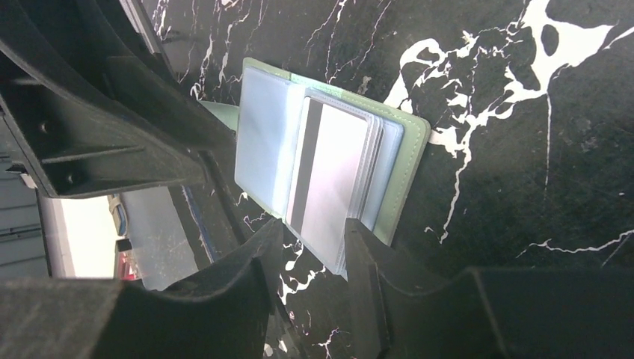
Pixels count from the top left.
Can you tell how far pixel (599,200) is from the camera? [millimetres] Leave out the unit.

104

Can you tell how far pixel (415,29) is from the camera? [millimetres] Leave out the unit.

144

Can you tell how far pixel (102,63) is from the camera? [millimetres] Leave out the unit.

194

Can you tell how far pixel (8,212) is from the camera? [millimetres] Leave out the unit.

2002

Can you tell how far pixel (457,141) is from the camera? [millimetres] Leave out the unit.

136

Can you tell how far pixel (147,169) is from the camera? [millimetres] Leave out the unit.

178

